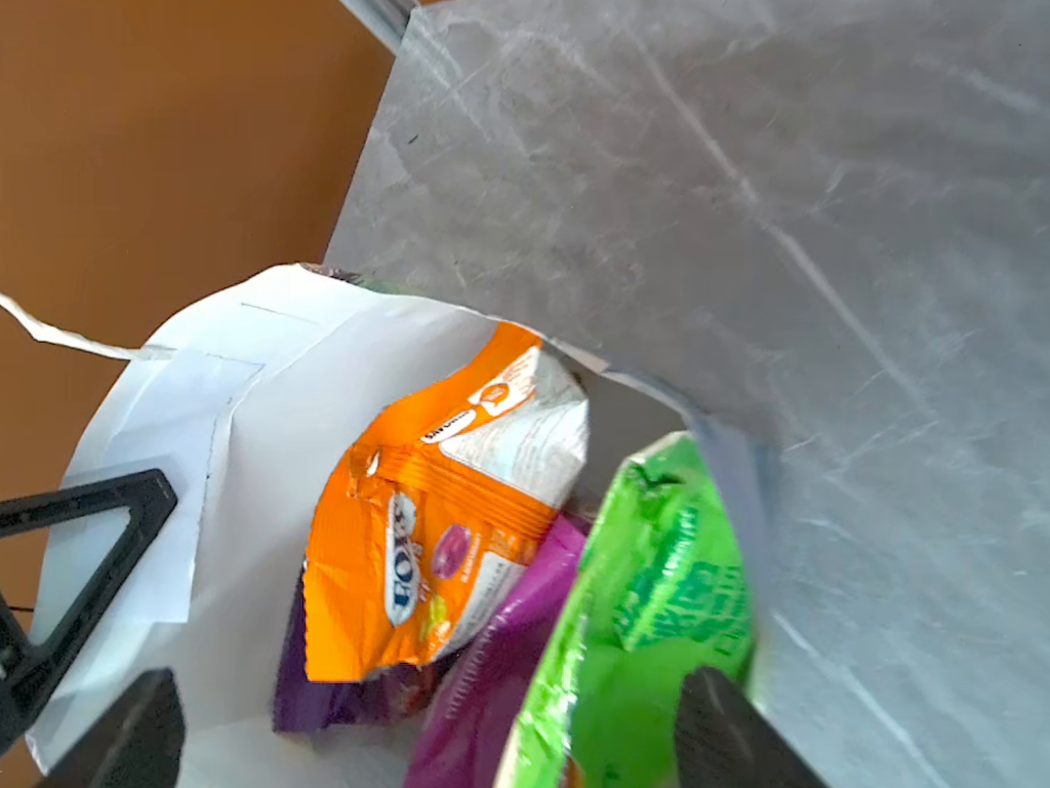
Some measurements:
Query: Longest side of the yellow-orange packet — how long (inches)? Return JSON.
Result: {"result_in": 5}
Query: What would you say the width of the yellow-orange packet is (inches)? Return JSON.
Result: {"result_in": 3}
